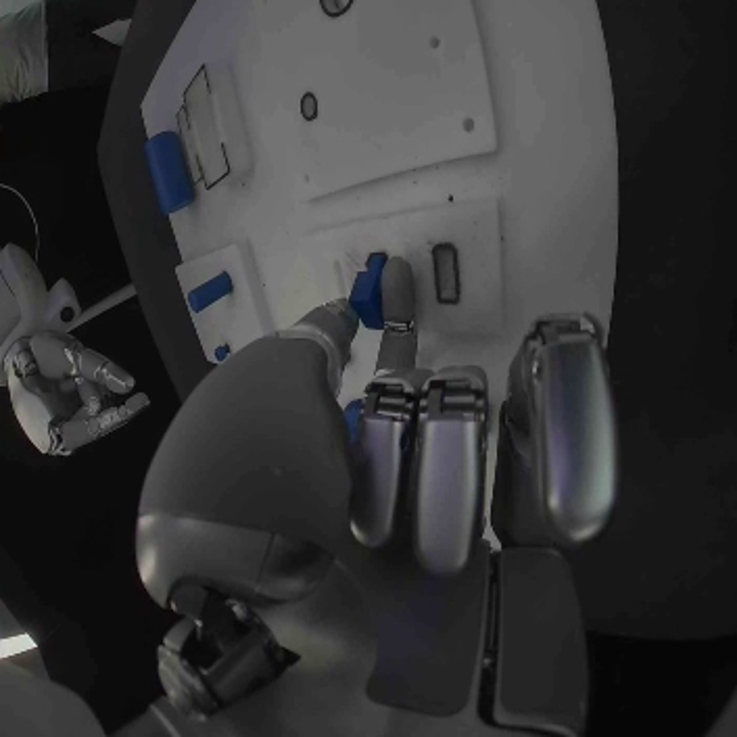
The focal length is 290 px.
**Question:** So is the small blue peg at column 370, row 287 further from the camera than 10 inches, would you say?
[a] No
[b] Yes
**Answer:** [a] No

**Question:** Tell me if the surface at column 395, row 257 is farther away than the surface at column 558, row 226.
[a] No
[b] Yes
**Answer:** [b] Yes

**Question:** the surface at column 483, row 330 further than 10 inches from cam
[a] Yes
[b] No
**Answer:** [b] No

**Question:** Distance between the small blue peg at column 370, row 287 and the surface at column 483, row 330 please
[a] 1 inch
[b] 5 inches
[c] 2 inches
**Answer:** [c] 2 inches

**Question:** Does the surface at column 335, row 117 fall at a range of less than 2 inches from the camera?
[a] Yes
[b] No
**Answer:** [b] No

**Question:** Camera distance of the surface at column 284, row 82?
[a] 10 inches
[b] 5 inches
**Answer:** [b] 5 inches

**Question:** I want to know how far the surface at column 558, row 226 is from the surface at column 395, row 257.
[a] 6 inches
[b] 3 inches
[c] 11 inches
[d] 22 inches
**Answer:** [b] 3 inches

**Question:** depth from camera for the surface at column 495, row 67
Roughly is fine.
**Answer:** 3 inches

